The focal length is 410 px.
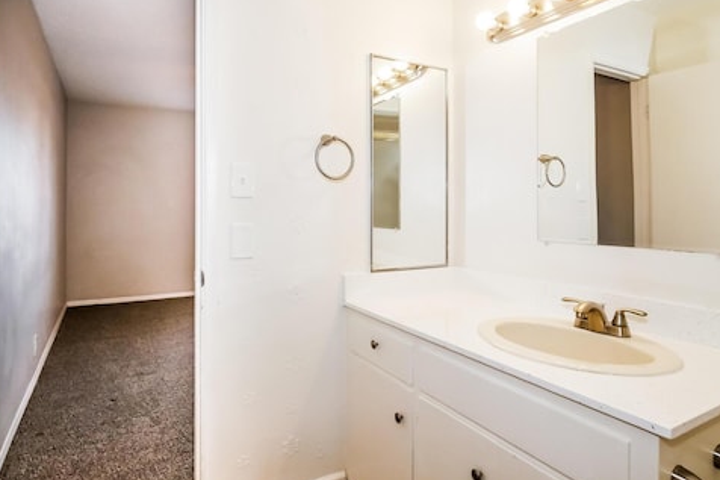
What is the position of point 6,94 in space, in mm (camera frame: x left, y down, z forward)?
(1798, -741, 1986)

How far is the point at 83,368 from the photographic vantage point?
2979 mm

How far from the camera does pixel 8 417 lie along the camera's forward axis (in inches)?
78.7

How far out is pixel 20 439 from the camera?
2.08 metres

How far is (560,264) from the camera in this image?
1560 mm

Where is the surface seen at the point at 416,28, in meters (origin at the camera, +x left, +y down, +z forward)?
(-0.25, -0.96, 1.80)

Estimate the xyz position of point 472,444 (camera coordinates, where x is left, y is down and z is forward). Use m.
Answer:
(-0.30, 0.54, 1.14)

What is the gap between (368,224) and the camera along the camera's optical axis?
173cm

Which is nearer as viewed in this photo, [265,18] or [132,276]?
[265,18]

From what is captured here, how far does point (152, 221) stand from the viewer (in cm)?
525

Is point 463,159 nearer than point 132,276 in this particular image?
Yes

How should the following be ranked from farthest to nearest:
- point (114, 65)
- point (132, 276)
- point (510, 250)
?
1. point (132, 276)
2. point (114, 65)
3. point (510, 250)

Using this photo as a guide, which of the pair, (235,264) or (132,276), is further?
(132,276)

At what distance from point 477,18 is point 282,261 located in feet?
4.27

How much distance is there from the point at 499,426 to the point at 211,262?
1017mm

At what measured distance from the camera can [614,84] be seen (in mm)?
1377

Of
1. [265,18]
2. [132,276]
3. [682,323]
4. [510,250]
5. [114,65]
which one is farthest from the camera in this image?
[132,276]

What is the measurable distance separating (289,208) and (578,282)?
109 centimetres

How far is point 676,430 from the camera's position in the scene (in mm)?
744

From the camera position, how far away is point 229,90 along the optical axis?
1.41m

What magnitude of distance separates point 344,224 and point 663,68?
45.9 inches

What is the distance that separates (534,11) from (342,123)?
840mm

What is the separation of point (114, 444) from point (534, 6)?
274cm
